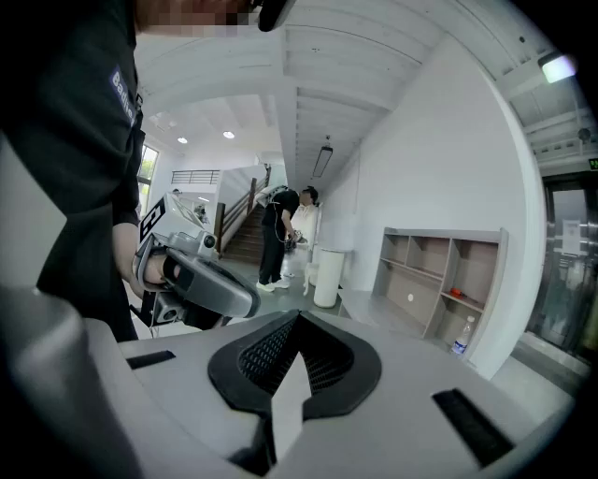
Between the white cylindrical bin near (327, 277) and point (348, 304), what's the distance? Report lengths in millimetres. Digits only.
675

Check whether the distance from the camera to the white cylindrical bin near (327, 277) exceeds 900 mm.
yes

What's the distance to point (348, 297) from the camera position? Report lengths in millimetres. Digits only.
1005

